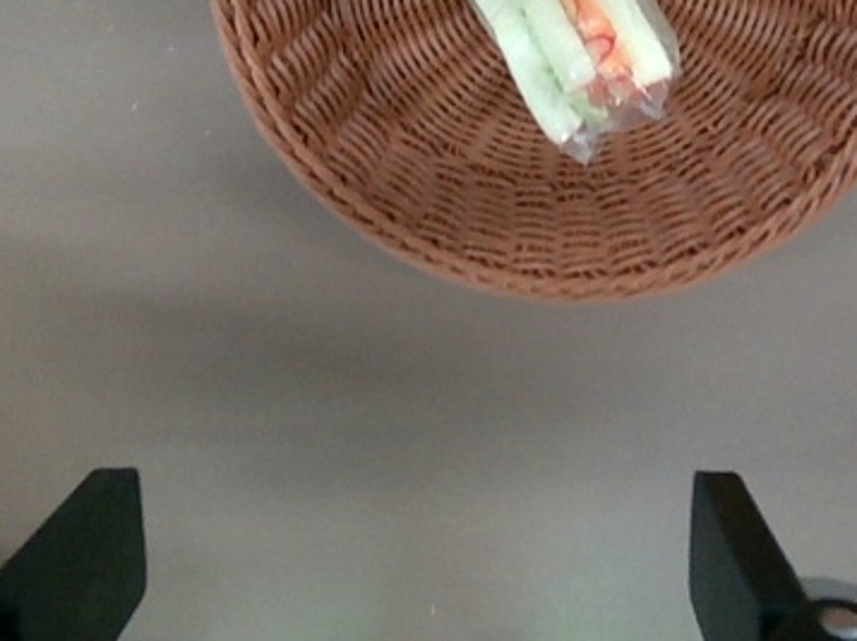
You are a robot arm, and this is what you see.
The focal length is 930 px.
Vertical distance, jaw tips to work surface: 29.1 cm.
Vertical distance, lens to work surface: 41.8 cm.
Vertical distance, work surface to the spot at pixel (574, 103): 12.9 cm.
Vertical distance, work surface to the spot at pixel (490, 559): 0.0 cm.
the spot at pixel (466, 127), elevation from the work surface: 1.5 cm.
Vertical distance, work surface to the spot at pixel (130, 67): 0.0 cm.
